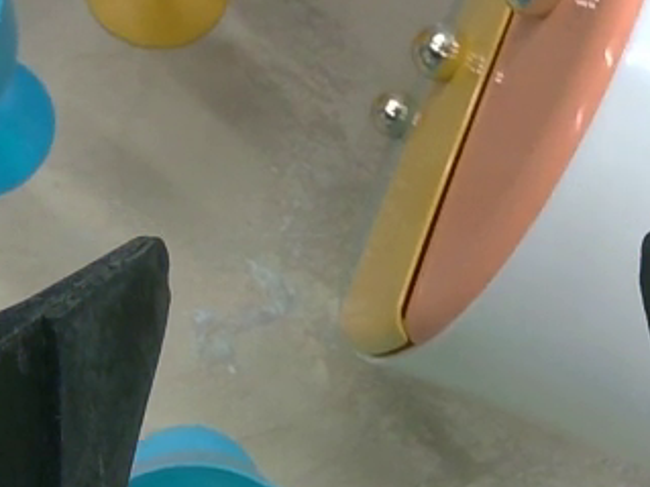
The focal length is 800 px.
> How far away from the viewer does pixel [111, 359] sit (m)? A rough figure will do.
Around 0.13 m
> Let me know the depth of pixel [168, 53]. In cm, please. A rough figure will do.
Around 42 cm
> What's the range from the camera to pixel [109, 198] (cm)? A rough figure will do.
Around 41 cm
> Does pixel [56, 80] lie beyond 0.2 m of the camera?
Yes
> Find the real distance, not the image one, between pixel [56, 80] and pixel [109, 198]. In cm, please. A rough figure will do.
Around 7 cm
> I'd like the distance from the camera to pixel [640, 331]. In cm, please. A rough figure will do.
Around 21 cm
